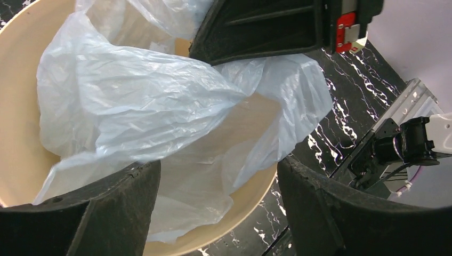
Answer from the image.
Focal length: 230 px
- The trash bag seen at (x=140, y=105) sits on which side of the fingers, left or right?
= left
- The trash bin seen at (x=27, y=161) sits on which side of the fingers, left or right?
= left
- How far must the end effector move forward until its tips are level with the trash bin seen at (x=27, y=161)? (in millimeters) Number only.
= 17
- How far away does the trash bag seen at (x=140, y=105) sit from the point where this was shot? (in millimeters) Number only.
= 121
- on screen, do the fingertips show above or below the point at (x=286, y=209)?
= above
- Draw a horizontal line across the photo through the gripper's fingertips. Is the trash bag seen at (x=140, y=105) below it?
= no
